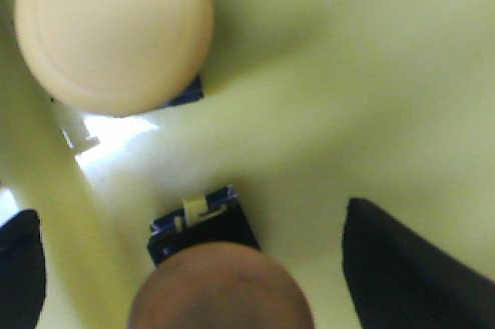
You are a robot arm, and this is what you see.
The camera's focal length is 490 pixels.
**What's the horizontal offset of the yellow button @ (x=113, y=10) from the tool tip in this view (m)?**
0.017 metres to the left.

